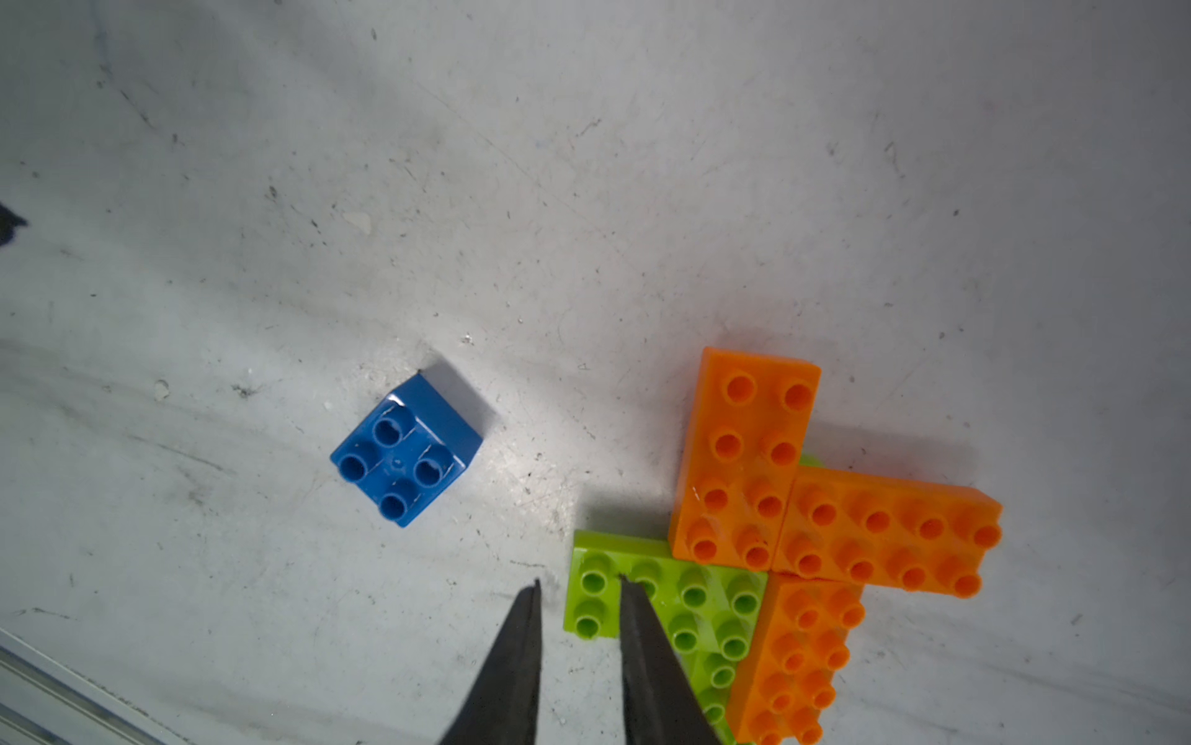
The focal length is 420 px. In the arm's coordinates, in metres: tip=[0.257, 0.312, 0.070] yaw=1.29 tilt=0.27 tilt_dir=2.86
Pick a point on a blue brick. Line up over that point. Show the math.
Blue brick: at (403, 456)
Where the gripper would land: (587, 492)
Offset right in the image ≈ -0.057 m
Offset up in the image ≈ 0.020 m
Image right, in the arm's axes = (cos(yaw), sin(yaw)) = (cos(1.29), sin(1.29)) = (0.277, 0.961)
Image up, in the arm's axes = (-sin(yaw), cos(yaw)) = (-0.961, 0.277)
Move = offset right · image right + offset up · image up = -0.057 · (0.277, 0.961) + 0.020 · (-0.961, 0.277) = (-0.035, -0.049) m
Goal = tip + move = (0.257, 0.312) + (-0.035, -0.049) = (0.222, 0.263) m
Distance to move = √((-0.035)² + (-0.049)²) = 0.060 m
Lined up to begin with (within 0.02 m)? 0.060 ≥ 0.02, so no
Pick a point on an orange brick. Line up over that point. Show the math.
Orange brick: at (754, 394)
Where the gripper would land: (587, 492)
Offset right in the image ≈ 0.047 m
Offset up in the image ≈ 0.041 m
Image right, in the arm's axes = (cos(yaw), sin(yaw)) = (cos(1.29), sin(1.29)) = (0.277, 0.961)
Image up, in the arm's axes = (-sin(yaw), cos(yaw)) = (-0.961, 0.277)
Move = offset right · image right + offset up · image up = 0.047 · (0.277, 0.961) + 0.041 · (-0.961, 0.277) = (-0.026, 0.057) m
Goal = tip + move = (0.257, 0.312) + (-0.026, 0.057) = (0.231, 0.369) m
Distance to move = √((-0.026)² + 0.057²) = 0.063 m
Lined up to begin with (within 0.02 m)? 0.063 ≥ 0.02, so no
